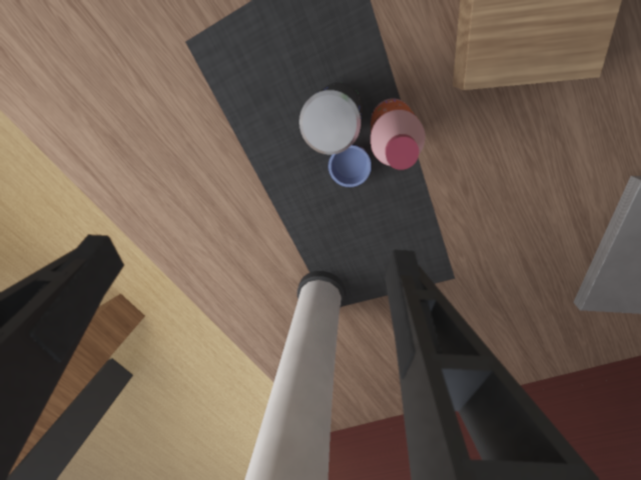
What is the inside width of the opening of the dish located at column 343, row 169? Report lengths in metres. 0.05
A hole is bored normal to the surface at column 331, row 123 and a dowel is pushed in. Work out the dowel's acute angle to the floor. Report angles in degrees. 90
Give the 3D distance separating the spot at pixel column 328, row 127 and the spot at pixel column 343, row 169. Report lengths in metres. 0.14
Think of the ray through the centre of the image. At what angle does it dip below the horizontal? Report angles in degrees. 59
